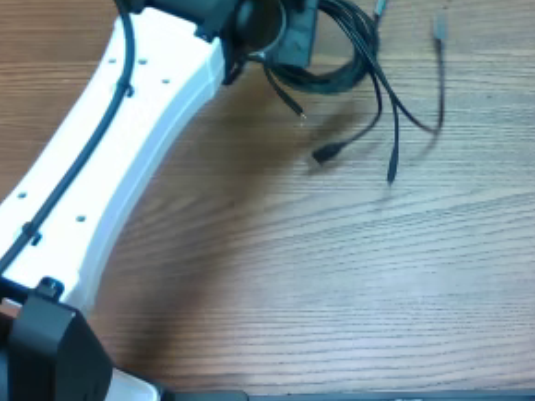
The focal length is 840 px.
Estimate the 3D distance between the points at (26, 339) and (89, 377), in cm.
6.6
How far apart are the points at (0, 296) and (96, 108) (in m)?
0.111
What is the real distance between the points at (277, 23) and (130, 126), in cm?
20.6
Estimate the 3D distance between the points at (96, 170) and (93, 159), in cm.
0.7
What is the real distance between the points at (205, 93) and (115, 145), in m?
0.079
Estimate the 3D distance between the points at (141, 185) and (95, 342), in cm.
8.9
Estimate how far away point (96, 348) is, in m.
0.444
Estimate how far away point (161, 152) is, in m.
0.498
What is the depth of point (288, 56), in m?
0.700
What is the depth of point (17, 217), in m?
0.430
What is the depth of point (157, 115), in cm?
47.5
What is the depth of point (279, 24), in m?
0.657
